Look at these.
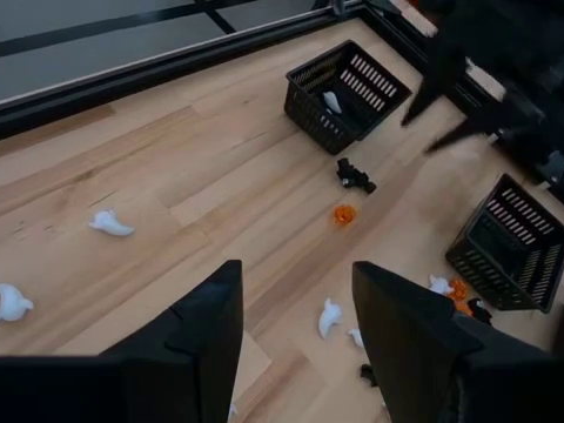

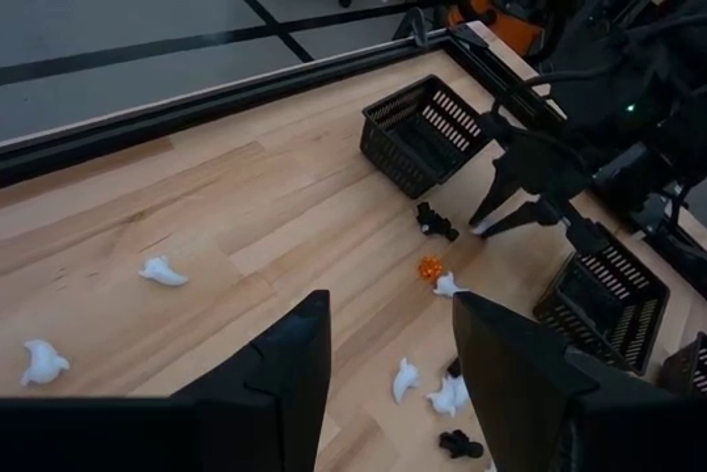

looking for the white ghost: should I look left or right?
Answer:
left
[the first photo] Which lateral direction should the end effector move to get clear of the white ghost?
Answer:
right
